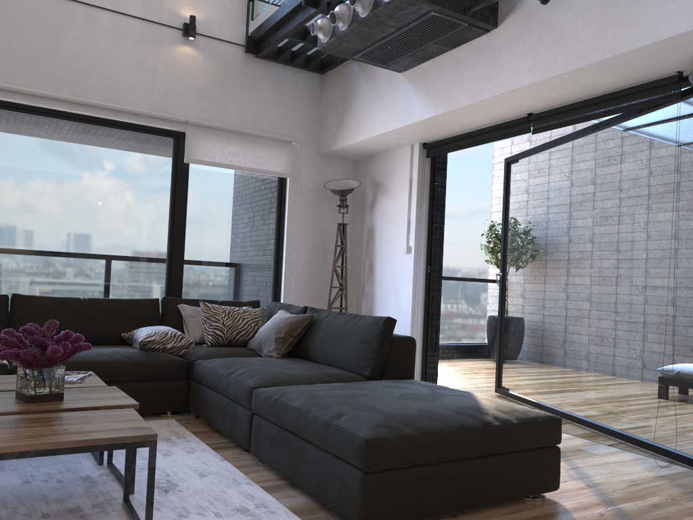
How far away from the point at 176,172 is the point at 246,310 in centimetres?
140

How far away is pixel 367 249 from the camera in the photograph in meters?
5.50

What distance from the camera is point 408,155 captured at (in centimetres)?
504

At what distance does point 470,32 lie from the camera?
147 inches

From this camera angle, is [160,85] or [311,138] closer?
[160,85]

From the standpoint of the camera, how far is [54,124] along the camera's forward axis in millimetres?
4493

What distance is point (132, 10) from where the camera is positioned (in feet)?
15.4

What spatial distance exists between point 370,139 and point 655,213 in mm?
2250

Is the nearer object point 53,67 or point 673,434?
point 673,434

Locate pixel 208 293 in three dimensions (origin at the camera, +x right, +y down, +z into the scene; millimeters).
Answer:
(-1179, 207, 5112)

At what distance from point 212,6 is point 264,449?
3888mm

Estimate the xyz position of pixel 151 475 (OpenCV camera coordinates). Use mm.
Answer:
(-613, 648, 1884)

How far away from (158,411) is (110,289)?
1.48m

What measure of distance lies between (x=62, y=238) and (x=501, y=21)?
3.45 metres

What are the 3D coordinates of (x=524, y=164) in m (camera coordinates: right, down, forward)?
(1.48, -0.87, 4.98)

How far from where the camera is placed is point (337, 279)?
545 centimetres

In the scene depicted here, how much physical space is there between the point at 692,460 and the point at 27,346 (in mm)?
3245

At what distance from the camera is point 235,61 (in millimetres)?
5144

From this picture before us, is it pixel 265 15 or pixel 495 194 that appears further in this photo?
pixel 495 194

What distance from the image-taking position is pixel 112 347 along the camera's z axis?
3.86 meters

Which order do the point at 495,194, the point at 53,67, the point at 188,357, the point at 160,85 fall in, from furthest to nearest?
1. the point at 495,194
2. the point at 160,85
3. the point at 53,67
4. the point at 188,357

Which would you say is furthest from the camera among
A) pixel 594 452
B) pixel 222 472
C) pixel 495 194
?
pixel 495 194

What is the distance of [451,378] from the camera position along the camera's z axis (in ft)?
19.8
